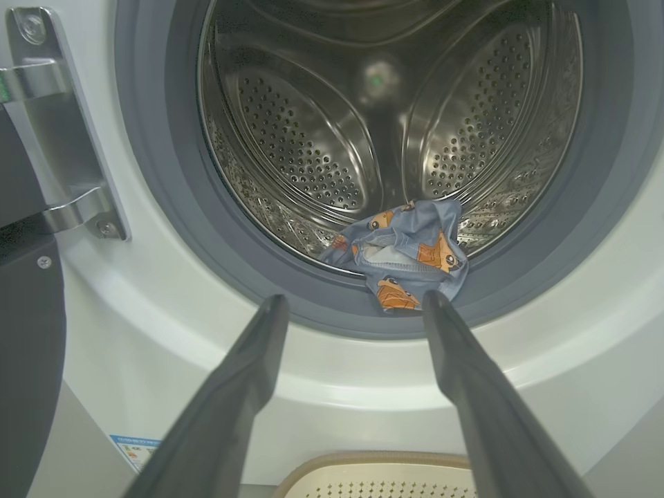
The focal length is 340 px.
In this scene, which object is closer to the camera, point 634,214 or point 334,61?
point 634,214

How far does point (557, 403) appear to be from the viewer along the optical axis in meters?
0.300

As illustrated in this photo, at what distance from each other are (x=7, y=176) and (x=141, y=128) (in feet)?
0.235

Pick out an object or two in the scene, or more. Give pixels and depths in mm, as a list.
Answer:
- grey gasket (347,307): 298 mm
- drum (328,171): 590 mm

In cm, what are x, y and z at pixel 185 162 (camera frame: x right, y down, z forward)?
(-9.8, -5.8, 24.1)

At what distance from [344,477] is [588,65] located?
448mm

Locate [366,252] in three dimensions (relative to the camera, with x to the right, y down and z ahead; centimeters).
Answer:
(3.6, 0.5, 33.7)

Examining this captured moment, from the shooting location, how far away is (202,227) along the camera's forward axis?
0.837 ft

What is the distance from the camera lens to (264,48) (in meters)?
0.507

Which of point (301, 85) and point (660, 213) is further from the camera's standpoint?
point (301, 85)

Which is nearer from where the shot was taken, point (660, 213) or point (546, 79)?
point (660, 213)

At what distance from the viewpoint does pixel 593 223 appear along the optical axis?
0.720ft

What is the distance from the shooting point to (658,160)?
7.69 inches

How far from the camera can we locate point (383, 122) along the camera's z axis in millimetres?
539

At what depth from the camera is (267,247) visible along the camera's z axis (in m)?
0.323

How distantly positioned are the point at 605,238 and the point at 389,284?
0.176 meters

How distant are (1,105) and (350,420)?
350 millimetres

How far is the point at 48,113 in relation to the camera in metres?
0.207
